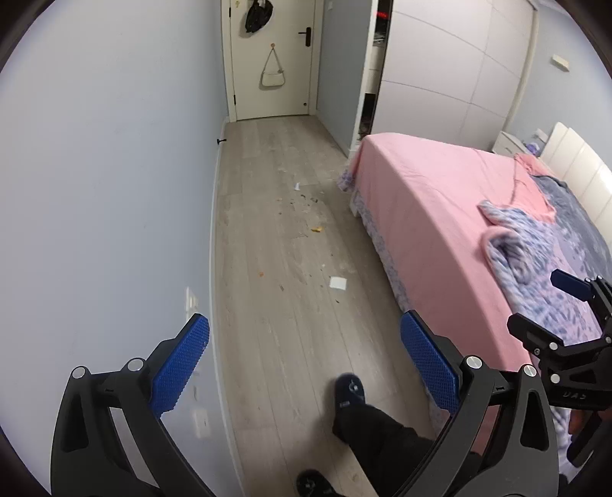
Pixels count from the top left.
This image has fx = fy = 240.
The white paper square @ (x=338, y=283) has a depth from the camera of 1.05 metres.
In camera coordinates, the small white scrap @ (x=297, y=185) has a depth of 1.47 metres.
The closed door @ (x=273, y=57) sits 1.68 metres from the camera.
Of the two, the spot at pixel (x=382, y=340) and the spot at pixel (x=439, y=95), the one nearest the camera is the spot at pixel (x=382, y=340).
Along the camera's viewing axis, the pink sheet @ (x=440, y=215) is 0.68 metres out.
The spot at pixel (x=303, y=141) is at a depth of 1.87 metres.
